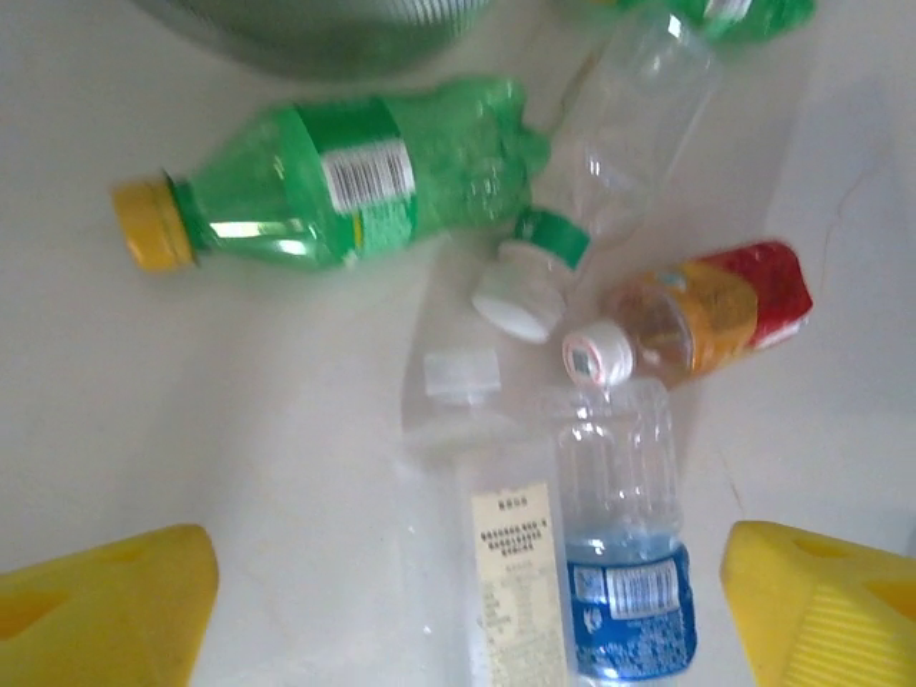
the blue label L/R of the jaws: Right.
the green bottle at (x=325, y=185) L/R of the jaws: Left.
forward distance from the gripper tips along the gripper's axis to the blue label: 80 mm.
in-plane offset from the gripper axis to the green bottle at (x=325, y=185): 46 mm to the left and 39 mm up.
